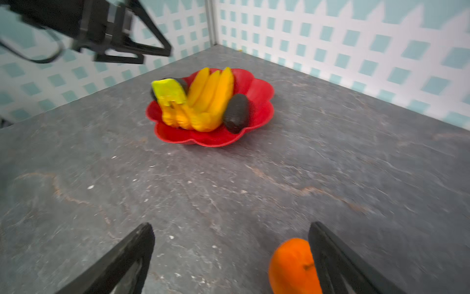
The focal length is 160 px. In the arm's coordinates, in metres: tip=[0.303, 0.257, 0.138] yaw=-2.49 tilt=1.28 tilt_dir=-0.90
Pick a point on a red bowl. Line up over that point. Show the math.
Red bowl: pixel (258, 90)
Going straight down, the gripper lands at: (237, 278)
Error right in the image ≈ 0.060 m
Error up in the image ≈ 0.300 m
Image right, in the arm's axes = (cos(yaw), sin(yaw)) = (cos(-2.49), sin(-2.49)) = (-0.795, -0.606)
Image up, in the arm's axes = (-sin(yaw), cos(yaw)) = (0.606, -0.795)
Move = error right · image right + error up · image up = 0.060 · (-0.795, -0.606) + 0.300 · (0.606, -0.795) = (0.134, -0.275) m
New position = tip + move = (0.303, 0.257) + (0.134, -0.275) = (0.437, -0.018) m
Distance to move = √(0.134² + (-0.275)²) = 0.306 m
Lined up already (within 0.02 m)? 0.306 ≥ 0.02, so no
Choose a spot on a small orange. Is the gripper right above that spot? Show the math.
Small orange: pixel (292, 271)
Going straight down, the gripper lands at: (237, 278)
Error right in the image ≈ 0.053 m
Error up in the image ≈ -0.001 m
Image right, in the arm's axes = (cos(yaw), sin(yaw)) = (cos(-2.49), sin(-2.49)) = (-0.795, -0.606)
Image up, in the arm's axes = (-sin(yaw), cos(yaw)) = (0.606, -0.795)
Move = error right · image right + error up · image up = 0.053 · (-0.795, -0.606) + (-0.001) · (0.606, -0.795) = (-0.043, -0.031) m
New position = tip + move = (0.303, 0.257) + (-0.043, -0.031) = (0.260, 0.226) m
Distance to move = √((-0.043)² + (-0.031)²) = 0.053 m
Lined up (within 0.02 m)? 0.053 ≥ 0.02, so no
